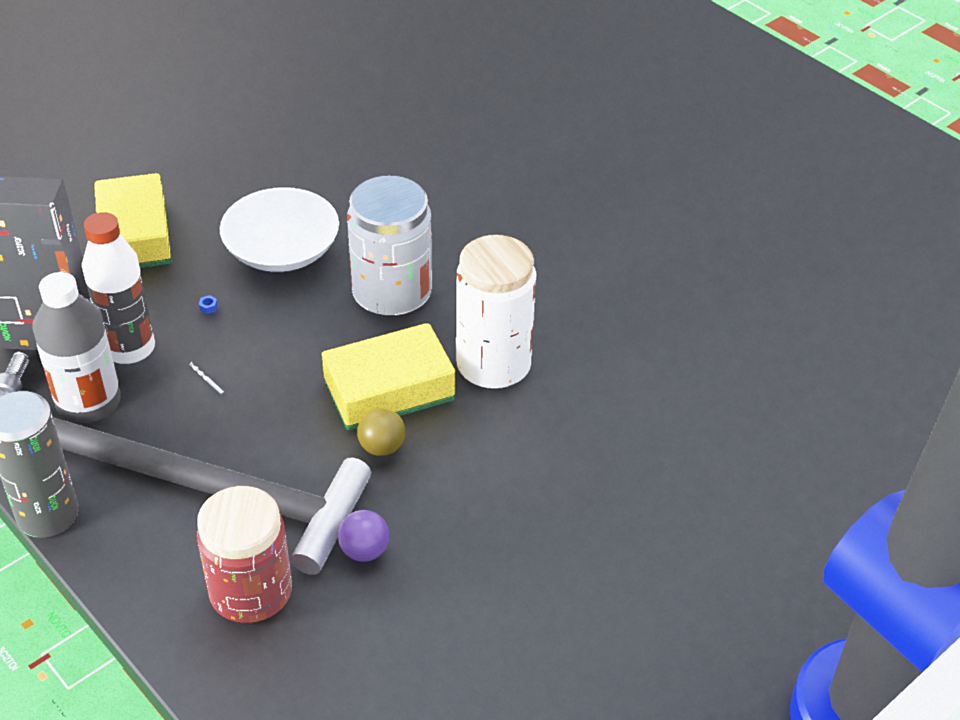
Q: Find the depth of the jar at pixel (495, 311). (Unit: meters) Digits only.
A: 1.29
Q: What's the distance to the sponge at pixel (138, 215) from the camera position? (Unit: meters) Digits only.
A: 1.47
Q: If you measured from the camera, would the point at (80, 221) or the point at (287, 661) be closer?
A: point at (287, 661)
